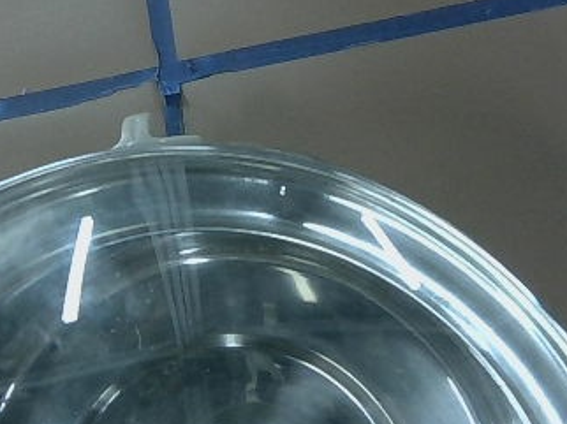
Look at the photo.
<question>How far away does the point at (249, 227) sit from the point where this was shot? Use a full sentence.</question>
<answer>Along the camera's viewing axis, the point at (249, 227) is 24.0 cm out.</answer>
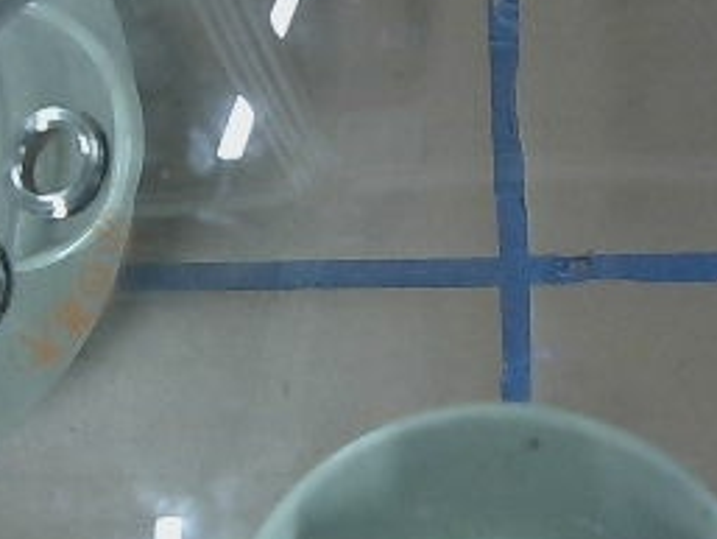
<question>How far away does the point at (523, 244) sit from the point where this was shot? Use a full sentence.</question>
<answer>Along the camera's viewing axis, the point at (523, 244) is 43.0 cm out.</answer>
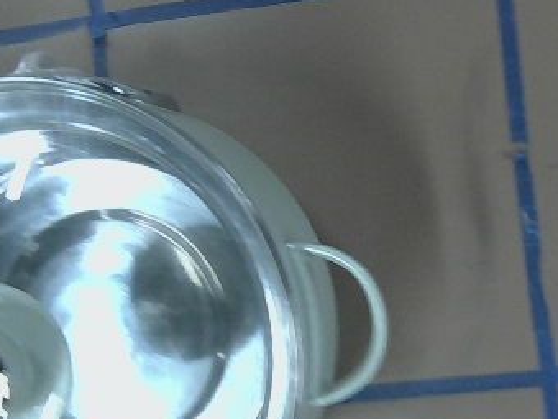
<question>How far away does the point at (314, 352) sit from the point where this was shot? Use a full sentence.</question>
<answer>Along the camera's viewing axis, the point at (314, 352) is 33.1 cm out.</answer>
